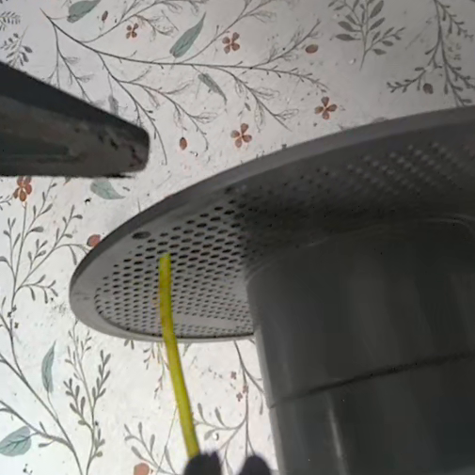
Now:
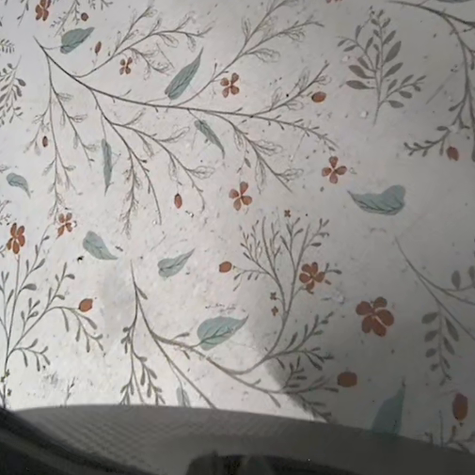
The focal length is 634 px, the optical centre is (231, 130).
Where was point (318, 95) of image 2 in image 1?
[311, 47]
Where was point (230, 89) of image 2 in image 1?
[232, 46]
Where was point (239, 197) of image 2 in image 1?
[240, 136]
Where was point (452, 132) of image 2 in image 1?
[428, 71]
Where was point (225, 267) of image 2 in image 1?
hidden
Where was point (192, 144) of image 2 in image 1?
[196, 94]
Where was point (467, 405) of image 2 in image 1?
hidden
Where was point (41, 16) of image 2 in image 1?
out of view
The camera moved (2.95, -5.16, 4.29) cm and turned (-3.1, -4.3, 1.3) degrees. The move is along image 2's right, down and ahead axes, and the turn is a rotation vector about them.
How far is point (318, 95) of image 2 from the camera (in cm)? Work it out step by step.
Match in image 1: (311, 47)
Lens distortion: small, but non-square pixels can throw off triangulation
Depth by eye ≈ 33.1 cm
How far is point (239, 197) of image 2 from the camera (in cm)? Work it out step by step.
Match in image 1: (240, 136)
Lens distortion: small, but non-square pixels can throw off triangulation
Depth by eye ≈ 34.2 cm
